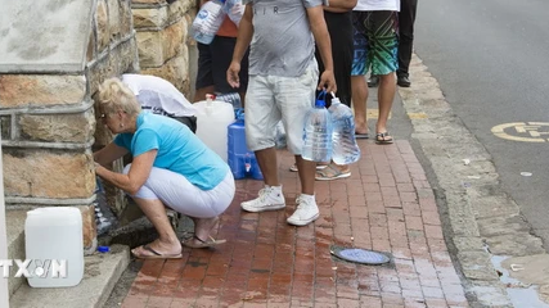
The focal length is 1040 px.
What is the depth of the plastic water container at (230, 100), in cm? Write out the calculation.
Endpoints: (215, 99), (241, 99)
True size ≈ 19.8 cm
Size in pixels = 241 − 215 = 26 px
Distance from the camera = focal length × true size / size in pixels = 1040 × 19.8 / 26 = 792.0 cm
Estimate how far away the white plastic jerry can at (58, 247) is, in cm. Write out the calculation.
Endpoints: (54, 206), (54, 287)
True size ≈ 38.8 cm
Size in pixels = 287 − 206 = 81 px
Distance from the camera = focal length × true size / size in pixels = 1040 × 38.8 / 81 = 498.2 cm
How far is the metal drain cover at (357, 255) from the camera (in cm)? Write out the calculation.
Endpoints: (330, 251), (390, 260)
True size ≈ 34.7 cm
Size in pixels = √((390 − 330)² + (260 − 251)²) = 61 px
Distance from the camera = focal length × true size / size in pixels = 1040 × 34.7 / 61 = 591.6 cm
